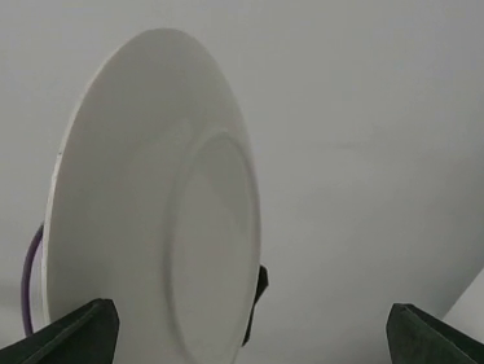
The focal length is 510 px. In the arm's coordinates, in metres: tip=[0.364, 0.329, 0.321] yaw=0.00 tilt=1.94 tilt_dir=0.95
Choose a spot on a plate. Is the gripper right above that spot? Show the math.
Plate: pixel (152, 223)
Spot straight below the gripper: (248, 316)
Offset right in the image ~ -0.001 m
Offset up in the image ~ 0.045 m
Image right, in the arm's axes = (cos(yaw), sin(yaw)) = (cos(0.00), sin(0.00)) = (1.000, 0.000)
Image up, in the arm's axes = (-sin(yaw), cos(yaw)) = (0.000, 1.000)
Move = offset right * image right + offset up * image up = -0.001 * (1.000, 0.000) + 0.045 * (0.000, 1.000) = (-0.001, 0.045) m
Target = tip + move = (0.364, 0.329) + (-0.001, 0.045) = (0.363, 0.374) m
Length of the move = sqrt((-0.001)**2 + 0.045**2) = 0.045 m
Lined up (within 0.02 m)? 0.045 >= 0.02, so no
